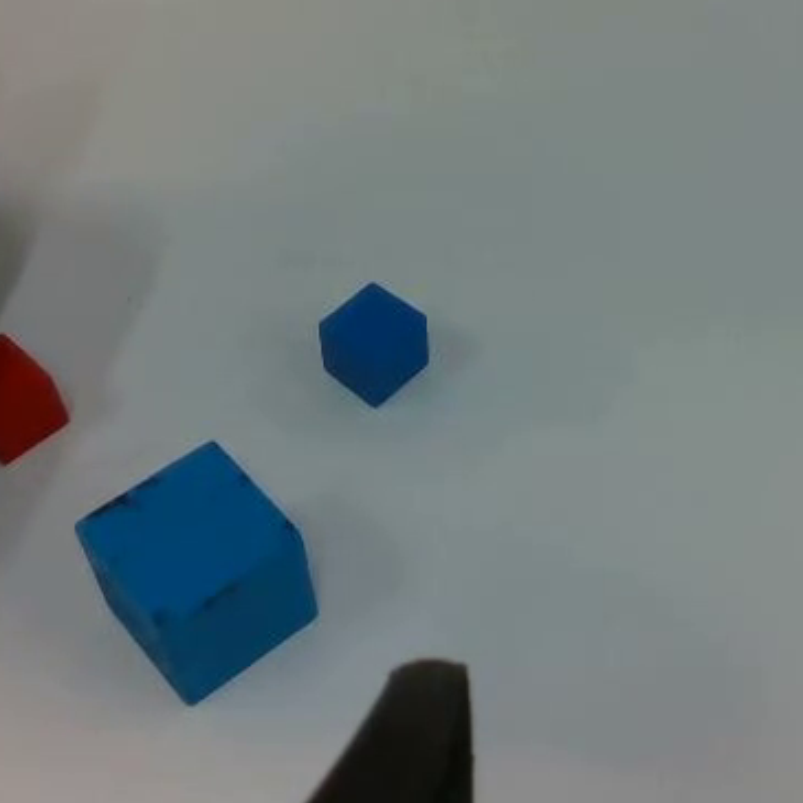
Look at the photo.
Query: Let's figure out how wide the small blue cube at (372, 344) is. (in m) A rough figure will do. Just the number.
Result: 0.04
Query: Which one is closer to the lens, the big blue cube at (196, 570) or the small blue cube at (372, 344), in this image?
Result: big blue cube
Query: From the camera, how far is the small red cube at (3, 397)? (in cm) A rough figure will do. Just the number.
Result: 46
